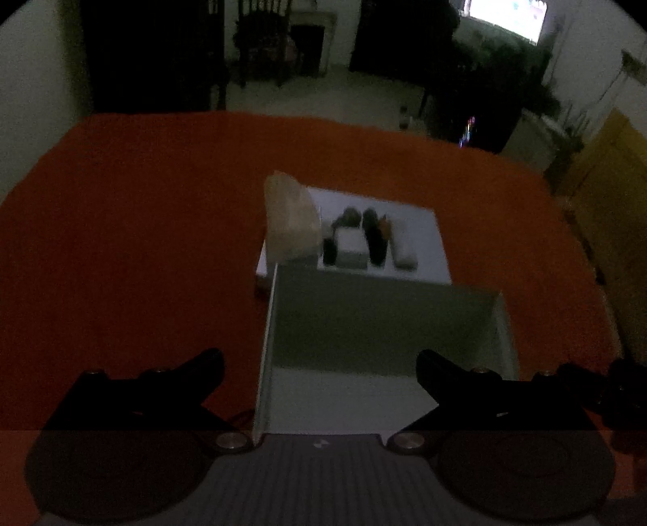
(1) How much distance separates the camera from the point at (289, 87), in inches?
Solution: 87.3 in
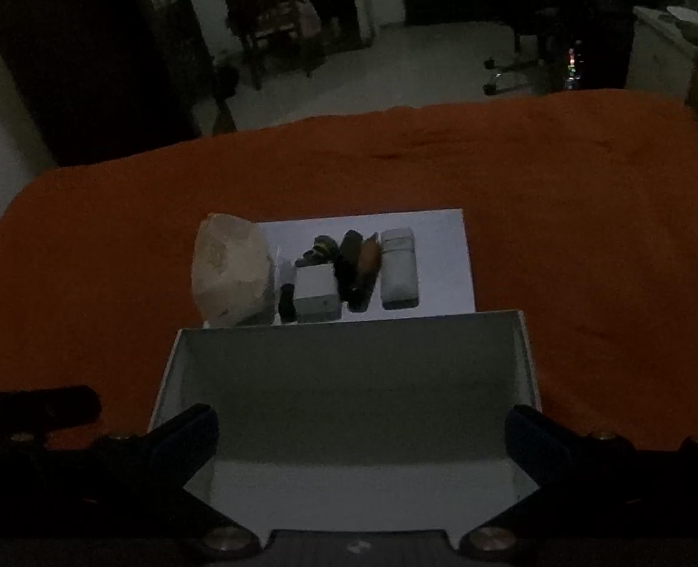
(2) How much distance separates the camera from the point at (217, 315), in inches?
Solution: 21.4 in
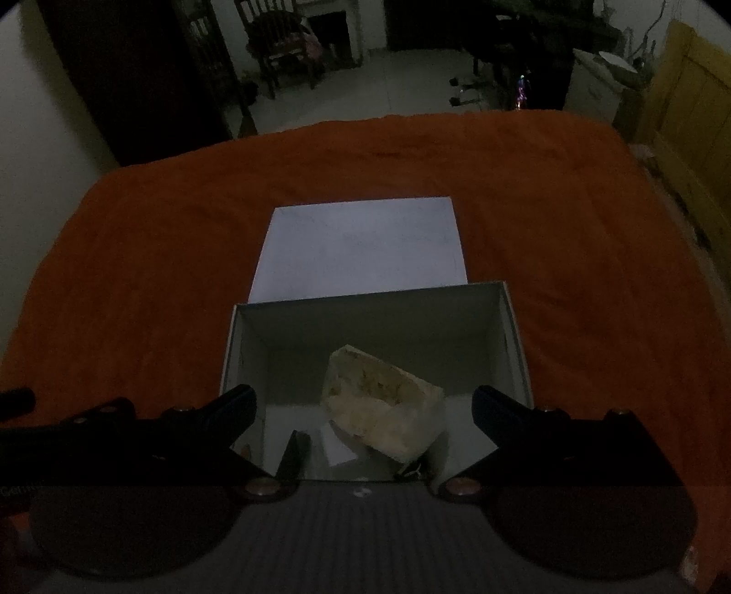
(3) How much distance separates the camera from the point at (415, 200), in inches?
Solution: 26.1 in
